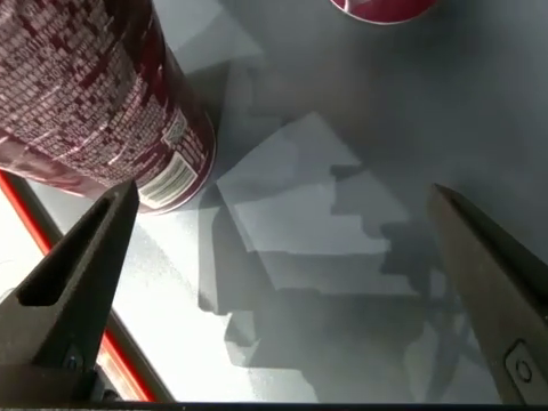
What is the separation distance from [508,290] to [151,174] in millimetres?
118

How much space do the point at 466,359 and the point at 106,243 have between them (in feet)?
0.554

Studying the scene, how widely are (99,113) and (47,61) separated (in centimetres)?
2.3

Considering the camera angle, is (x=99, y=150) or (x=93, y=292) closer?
(x=93, y=292)

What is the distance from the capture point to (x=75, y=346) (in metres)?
0.078

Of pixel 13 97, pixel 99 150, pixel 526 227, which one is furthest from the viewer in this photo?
pixel 526 227

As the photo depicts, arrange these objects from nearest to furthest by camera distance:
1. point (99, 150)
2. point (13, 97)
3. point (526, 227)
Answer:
point (13, 97) → point (99, 150) → point (526, 227)

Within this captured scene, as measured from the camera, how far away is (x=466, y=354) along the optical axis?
178 mm

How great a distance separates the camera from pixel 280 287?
0.189 meters

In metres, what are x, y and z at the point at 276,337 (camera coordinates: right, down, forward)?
(0.001, 0.065, 0.185)

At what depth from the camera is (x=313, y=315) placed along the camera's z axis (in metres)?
0.185

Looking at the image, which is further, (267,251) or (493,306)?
(267,251)

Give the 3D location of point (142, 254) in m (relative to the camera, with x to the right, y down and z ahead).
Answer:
(-0.070, 0.026, 0.194)

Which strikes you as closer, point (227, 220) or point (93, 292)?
point (93, 292)

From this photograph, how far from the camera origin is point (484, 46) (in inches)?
7.77

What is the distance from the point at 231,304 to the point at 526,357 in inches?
5.23

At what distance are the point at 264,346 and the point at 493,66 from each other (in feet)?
0.605

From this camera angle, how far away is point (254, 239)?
193 millimetres

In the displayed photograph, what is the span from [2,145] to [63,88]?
22mm

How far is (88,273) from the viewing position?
0.084 m

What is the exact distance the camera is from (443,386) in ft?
0.582

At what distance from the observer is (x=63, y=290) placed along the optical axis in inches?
3.21

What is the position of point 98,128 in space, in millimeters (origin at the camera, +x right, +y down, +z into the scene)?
(-48, -21, 99)
